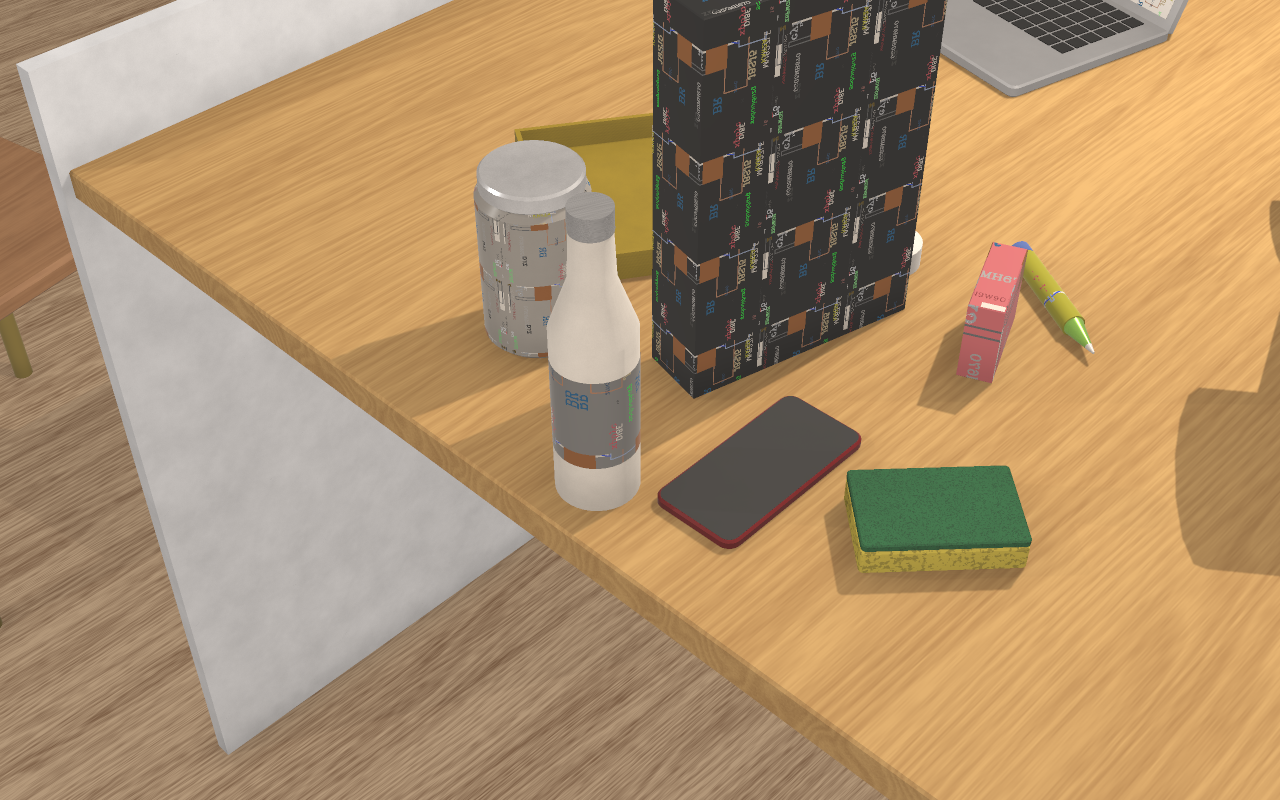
[request] How far does the camera sit from the phone seen at (x=758, y=471)?
[reply] 42.9 inches
[request] distance from the box seen at (x=991, y=312) to the jar seen at (x=524, y=238)?
[reply] 13.4 inches
[request] If I'm looking through this camera, how far away is the spot at (x=678, y=472)?
[reply] 43.4 inches
[request] Can you tell how far the box seen at (x=991, y=312) is from the camera?
[reply] 44.6 inches
[request] Let me know the depth of the jar seen at (x=524, y=238).
[reply] 43.9 inches
[request] Find the distance between the marker seen at (x=1054, y=298) and the camera.
[reply] 48.1 inches
[request] Between the spot at (x=1269, y=514) and the spot at (x=1021, y=117), what's closest to the camera?
[reply] the spot at (x=1269, y=514)
[request] What's the distance between the phone seen at (x=758, y=471) and the marker seen at (x=1054, y=298)?
[reply] 12.0 inches
